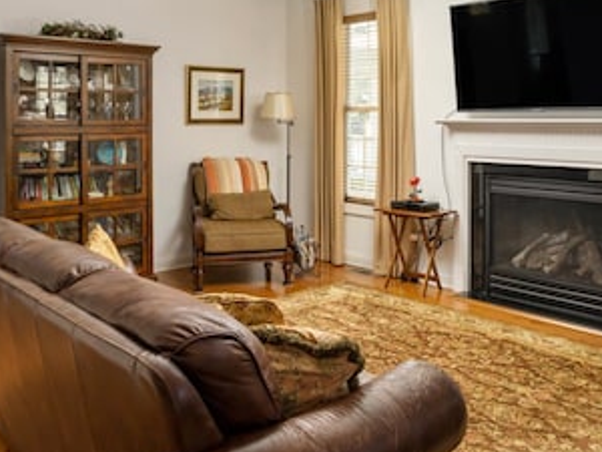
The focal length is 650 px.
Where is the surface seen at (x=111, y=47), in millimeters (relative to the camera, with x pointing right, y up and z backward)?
(-1469, 1397, -5026)

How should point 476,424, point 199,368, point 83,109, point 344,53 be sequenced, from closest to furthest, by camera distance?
point 199,368
point 476,424
point 83,109
point 344,53

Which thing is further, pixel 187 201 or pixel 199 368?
pixel 187 201

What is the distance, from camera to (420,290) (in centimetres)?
521

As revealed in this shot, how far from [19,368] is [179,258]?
3.85 m

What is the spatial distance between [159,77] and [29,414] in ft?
12.9

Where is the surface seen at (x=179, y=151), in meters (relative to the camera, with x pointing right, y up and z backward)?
(-1.09, 0.69, -5.93)

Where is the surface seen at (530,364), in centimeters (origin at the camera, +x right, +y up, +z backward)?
(126, -75, -361)

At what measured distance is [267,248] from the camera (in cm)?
536

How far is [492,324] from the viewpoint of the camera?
432cm

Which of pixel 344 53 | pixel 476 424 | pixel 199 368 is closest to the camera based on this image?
pixel 199 368

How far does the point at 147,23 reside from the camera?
5573 millimetres

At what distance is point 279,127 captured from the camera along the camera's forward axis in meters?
6.54

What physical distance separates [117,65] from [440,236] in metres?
2.89

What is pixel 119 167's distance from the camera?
5240mm

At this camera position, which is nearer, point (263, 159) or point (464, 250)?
point (464, 250)

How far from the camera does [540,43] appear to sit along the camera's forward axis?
168 inches

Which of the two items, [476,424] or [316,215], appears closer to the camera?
[476,424]

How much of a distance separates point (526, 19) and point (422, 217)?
163 cm

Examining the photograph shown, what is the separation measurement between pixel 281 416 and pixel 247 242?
378 cm

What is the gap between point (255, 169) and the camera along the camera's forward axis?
6.06m

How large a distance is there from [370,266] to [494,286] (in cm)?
130

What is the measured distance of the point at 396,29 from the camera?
5269mm
